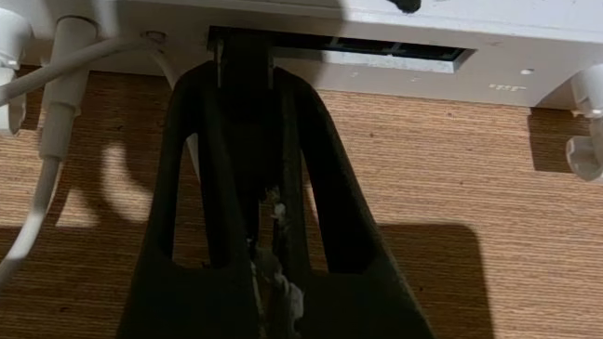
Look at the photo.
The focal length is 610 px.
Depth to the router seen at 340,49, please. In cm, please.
About 12.9 cm.

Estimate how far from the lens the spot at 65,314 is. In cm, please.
Its depth is about 12.0 cm.

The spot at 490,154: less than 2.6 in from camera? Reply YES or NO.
NO

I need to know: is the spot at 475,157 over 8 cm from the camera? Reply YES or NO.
YES

